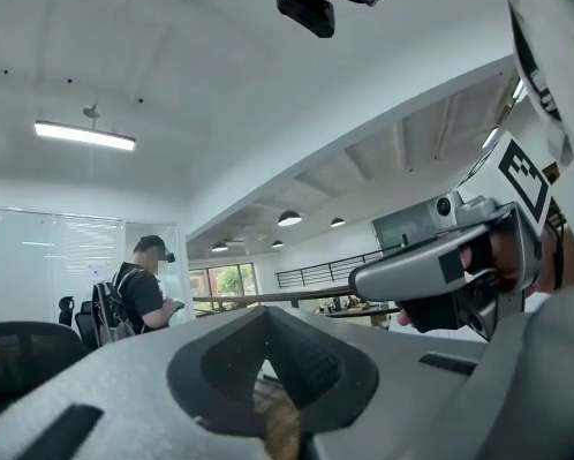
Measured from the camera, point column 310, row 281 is 24.7 feet away.
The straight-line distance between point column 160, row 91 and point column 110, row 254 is 8.0 feet.
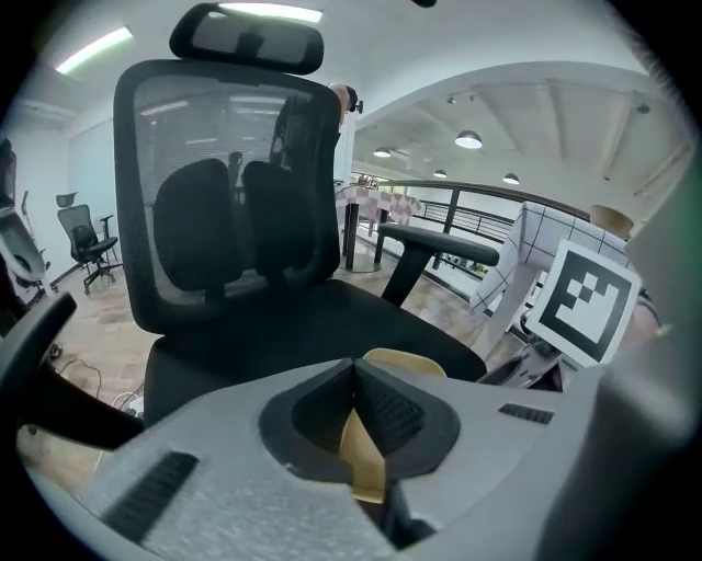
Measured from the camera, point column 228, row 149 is 0.7 feet away.
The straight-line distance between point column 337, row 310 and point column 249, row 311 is 0.6 feet.
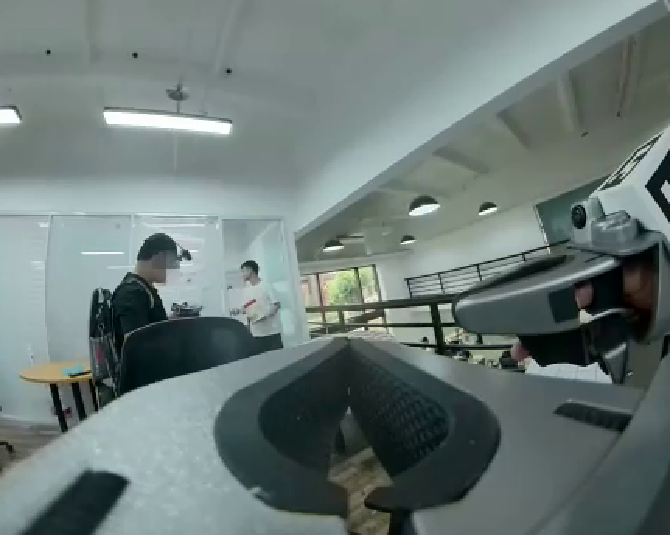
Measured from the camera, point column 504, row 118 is 10.9 feet away.
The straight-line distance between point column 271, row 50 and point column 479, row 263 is 23.4 feet.
